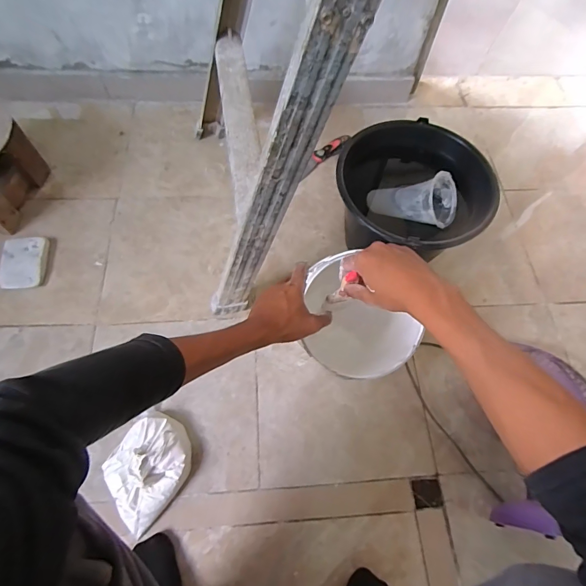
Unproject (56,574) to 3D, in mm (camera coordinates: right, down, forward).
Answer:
(-139, 165, 219)

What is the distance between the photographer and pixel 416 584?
55.1 centimetres

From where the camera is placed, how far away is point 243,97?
2.088 ft

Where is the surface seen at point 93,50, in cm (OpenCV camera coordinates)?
(-44.1, -53.7, 82.7)

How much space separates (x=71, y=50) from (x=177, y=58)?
0.228 metres

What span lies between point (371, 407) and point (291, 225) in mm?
395

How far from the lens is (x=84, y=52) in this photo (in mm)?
828

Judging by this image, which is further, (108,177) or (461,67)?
(461,67)

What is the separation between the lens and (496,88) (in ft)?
3.351

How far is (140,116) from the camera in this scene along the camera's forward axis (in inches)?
35.23

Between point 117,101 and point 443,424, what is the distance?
1007 mm

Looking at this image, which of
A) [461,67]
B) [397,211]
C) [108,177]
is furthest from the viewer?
[461,67]

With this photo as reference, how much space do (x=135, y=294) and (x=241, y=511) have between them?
0.429m

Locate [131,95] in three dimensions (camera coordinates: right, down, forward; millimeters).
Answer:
(-393, -481, 907)

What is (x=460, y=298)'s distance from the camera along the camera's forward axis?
376 mm

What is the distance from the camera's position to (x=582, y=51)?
48.18 inches

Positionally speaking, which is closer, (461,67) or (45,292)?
(45,292)

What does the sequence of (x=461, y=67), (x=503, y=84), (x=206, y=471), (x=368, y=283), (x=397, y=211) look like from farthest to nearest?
(x=461, y=67), (x=503, y=84), (x=397, y=211), (x=206, y=471), (x=368, y=283)

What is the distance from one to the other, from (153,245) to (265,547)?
1.905 ft

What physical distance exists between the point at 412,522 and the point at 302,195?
659 millimetres

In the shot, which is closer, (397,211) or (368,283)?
(368,283)

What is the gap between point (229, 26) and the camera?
680 mm

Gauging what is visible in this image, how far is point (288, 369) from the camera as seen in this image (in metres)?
0.682
